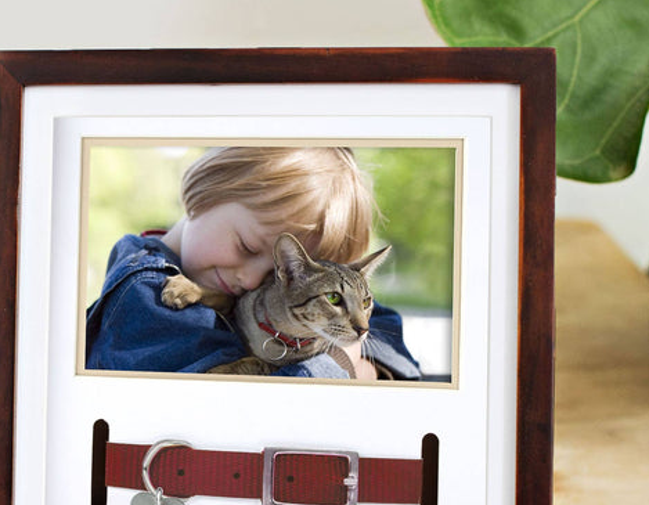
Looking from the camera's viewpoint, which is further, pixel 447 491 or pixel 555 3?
pixel 555 3

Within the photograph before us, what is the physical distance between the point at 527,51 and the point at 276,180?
150mm

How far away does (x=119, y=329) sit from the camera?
438mm

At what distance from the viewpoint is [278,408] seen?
16.9 inches

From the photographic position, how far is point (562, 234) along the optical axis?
40.4 inches

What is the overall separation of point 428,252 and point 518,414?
99 mm

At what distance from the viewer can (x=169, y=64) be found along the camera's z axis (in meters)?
0.44

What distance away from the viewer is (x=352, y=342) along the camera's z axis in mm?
437

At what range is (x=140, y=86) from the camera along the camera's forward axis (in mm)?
443

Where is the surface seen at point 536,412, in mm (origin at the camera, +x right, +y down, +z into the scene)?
(112, 85, 409)

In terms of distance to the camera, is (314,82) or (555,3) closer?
(314,82)

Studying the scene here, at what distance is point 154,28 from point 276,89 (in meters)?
0.54

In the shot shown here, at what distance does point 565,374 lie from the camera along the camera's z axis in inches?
29.8

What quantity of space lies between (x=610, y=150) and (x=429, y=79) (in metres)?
0.17

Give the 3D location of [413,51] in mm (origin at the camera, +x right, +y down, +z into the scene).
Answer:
(47, -106, 425)

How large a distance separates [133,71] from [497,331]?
0.79 ft

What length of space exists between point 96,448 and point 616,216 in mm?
844

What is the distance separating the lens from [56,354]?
443mm

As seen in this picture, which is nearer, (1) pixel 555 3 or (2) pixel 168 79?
(2) pixel 168 79

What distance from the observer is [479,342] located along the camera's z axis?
42cm

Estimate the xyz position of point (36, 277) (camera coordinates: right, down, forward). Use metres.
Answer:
(-0.16, 0.01, 0.44)
